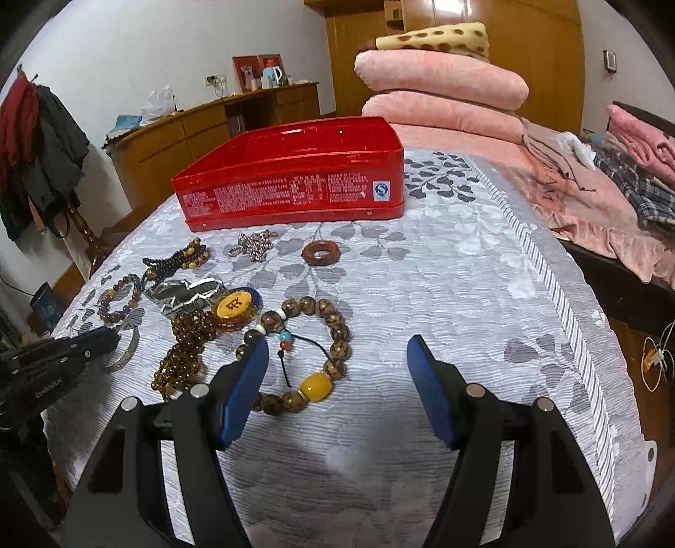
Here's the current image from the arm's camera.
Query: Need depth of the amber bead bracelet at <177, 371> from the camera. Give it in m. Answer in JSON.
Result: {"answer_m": 0.126}
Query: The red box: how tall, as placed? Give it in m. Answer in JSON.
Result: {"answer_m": 0.067}
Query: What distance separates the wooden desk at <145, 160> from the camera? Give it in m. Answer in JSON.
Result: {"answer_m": 1.089}
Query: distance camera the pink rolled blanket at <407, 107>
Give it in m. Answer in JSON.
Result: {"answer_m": 0.764}
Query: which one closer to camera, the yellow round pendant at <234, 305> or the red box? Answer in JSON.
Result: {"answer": "yellow round pendant"}
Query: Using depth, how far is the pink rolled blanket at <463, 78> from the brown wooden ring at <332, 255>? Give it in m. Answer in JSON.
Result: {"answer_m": 0.872}
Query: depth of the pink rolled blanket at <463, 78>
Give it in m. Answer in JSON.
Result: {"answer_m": 0.600}
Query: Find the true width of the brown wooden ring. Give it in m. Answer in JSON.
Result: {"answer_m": 0.030}
